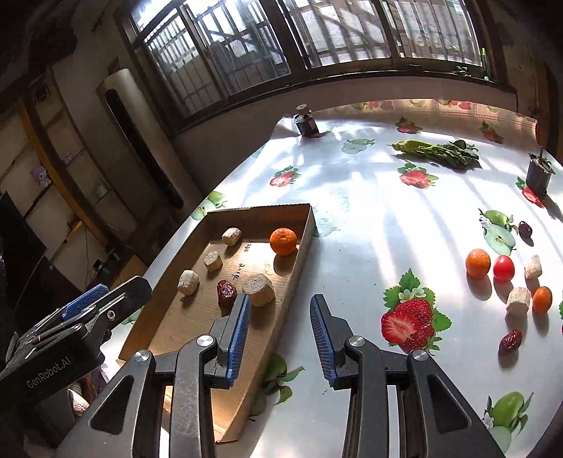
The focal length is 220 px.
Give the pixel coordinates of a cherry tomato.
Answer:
[503,268]

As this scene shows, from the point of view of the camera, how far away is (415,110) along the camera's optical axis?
0.43 m

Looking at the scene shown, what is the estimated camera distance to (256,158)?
557 mm

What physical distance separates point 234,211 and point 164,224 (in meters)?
1.39

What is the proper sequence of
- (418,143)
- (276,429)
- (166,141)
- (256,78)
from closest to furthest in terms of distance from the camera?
(276,429), (418,143), (256,78), (166,141)

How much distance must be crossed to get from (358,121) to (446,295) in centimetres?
55.9

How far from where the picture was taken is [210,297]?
0.926 ft

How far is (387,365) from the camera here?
0.07 metres

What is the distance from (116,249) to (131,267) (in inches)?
11.87

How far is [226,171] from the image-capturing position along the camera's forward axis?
1.80m

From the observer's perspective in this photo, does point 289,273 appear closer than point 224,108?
Yes

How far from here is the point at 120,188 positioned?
1.48m

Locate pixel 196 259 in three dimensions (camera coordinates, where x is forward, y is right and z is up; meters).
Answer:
(0.357, -0.142, -0.029)

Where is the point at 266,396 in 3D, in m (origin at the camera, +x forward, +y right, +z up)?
(0.171, -0.011, -0.148)

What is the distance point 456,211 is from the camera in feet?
0.75

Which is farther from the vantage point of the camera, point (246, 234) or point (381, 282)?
point (246, 234)

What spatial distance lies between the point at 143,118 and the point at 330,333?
6.641 feet

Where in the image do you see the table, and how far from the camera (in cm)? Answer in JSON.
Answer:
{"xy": [352, 247], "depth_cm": 26.1}

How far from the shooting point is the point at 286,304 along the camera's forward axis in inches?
8.50
